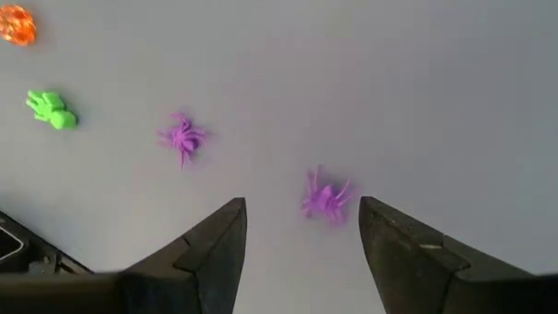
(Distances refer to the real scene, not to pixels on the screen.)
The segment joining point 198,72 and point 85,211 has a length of 15 centimeters.
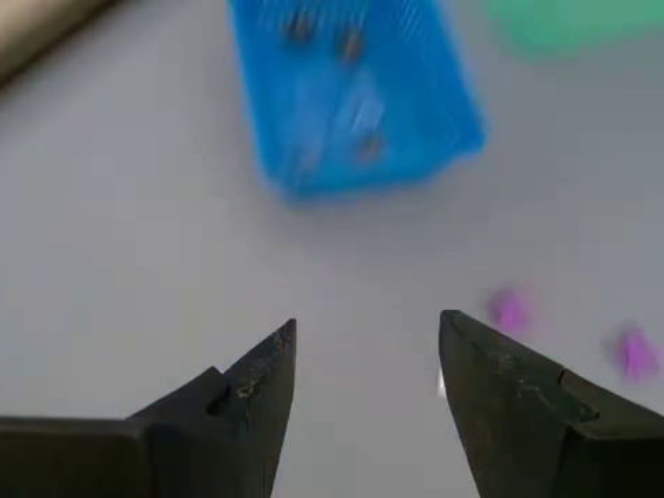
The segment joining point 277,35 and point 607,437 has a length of 30 centimeters.
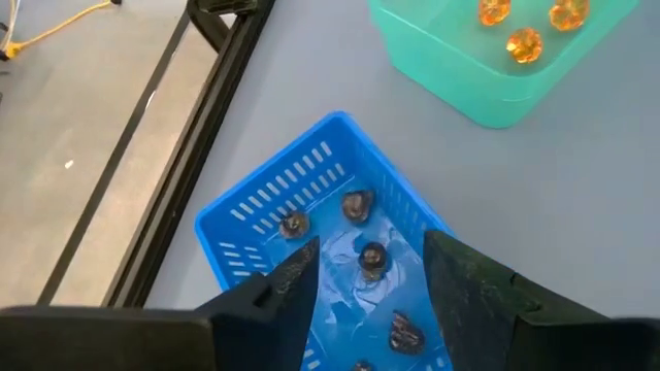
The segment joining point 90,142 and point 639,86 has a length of 195 centimeters.
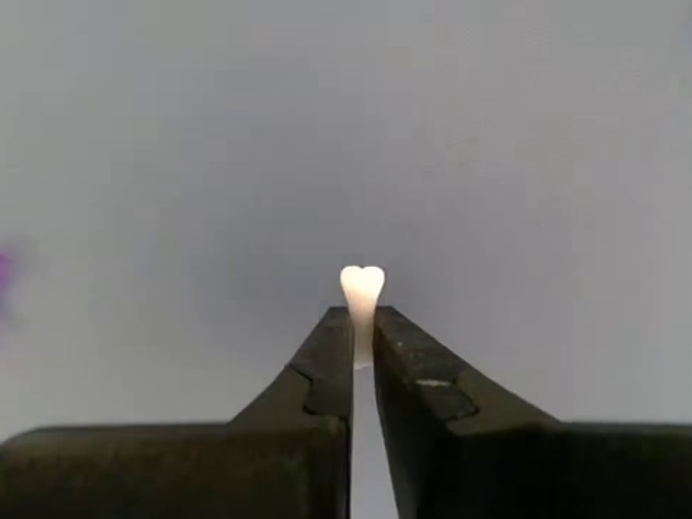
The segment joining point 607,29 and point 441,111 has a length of 4 centimeters.
